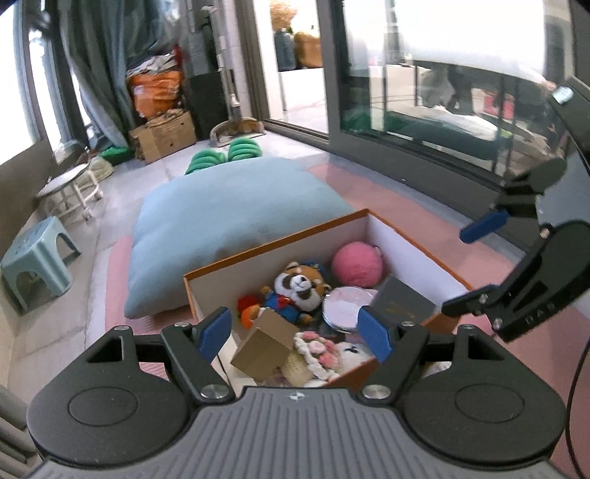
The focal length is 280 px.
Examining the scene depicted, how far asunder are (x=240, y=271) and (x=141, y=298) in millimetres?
175

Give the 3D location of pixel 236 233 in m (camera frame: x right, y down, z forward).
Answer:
(-0.102, -0.024, 0.400)

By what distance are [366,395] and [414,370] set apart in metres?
0.020

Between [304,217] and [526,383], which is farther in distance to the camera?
[304,217]

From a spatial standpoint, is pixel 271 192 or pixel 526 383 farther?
pixel 271 192

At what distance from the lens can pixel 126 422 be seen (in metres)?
0.043

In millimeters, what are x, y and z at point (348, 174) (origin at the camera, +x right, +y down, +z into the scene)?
(120, -215, 760)

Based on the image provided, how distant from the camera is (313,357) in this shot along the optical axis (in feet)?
0.888

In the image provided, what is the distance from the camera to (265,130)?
1.222 metres

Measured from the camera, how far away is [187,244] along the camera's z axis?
15.50 inches

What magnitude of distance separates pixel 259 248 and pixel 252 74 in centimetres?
113.9

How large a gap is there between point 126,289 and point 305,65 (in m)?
1.543

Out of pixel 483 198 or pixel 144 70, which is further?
pixel 144 70

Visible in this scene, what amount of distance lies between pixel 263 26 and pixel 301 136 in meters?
0.638

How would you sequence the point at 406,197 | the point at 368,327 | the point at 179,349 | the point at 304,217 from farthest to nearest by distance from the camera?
the point at 406,197 > the point at 304,217 > the point at 368,327 > the point at 179,349

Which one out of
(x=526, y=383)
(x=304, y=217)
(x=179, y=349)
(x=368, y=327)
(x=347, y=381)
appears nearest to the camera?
(x=526, y=383)

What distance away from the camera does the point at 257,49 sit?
102.8 centimetres

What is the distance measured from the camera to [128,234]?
643 mm

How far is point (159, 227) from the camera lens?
434mm

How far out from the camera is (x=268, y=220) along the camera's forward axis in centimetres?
41.8

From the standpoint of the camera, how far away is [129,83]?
1.048 metres

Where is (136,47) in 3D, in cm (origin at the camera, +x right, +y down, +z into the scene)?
(-87.4, -104.7, 92.8)

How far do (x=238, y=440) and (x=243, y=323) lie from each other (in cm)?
32.9
